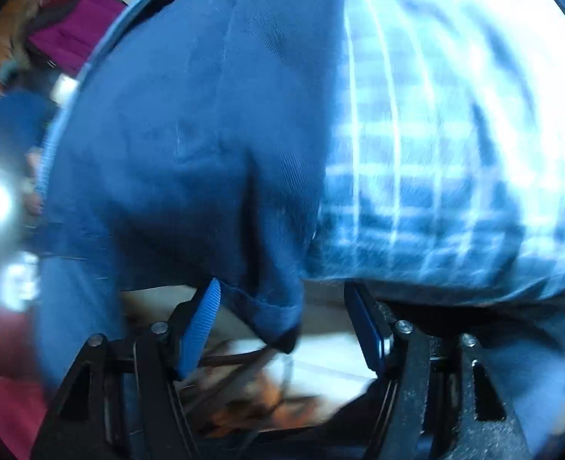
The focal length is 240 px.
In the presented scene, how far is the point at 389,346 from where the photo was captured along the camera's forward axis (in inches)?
2.52

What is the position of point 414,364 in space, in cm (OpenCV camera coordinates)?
(3.8, 3.8, 5.2)

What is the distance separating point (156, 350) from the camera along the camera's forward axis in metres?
0.059

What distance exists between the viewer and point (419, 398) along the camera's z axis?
40mm

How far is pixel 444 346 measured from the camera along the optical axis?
0.061m

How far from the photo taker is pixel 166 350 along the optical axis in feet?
0.204

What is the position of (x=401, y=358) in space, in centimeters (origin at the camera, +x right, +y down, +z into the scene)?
(3.6, 3.9, 5.8)

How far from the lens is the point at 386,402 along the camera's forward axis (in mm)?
46

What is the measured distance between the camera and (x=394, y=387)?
0.048 m

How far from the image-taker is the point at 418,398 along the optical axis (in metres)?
0.040

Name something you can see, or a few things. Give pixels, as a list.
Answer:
- jeans (275,317)
